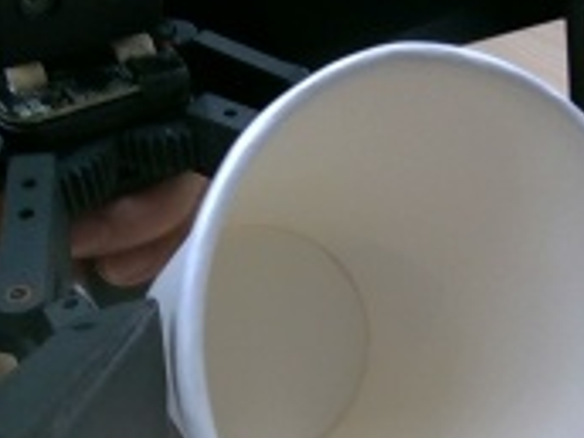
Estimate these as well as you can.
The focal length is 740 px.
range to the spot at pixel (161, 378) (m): 0.087
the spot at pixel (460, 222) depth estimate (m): 0.125
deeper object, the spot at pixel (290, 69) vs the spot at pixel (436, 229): spot at pixel (290, 69)
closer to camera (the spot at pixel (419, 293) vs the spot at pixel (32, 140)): spot at pixel (419, 293)
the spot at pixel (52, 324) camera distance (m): 0.142
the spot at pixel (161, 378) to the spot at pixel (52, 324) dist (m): 0.062
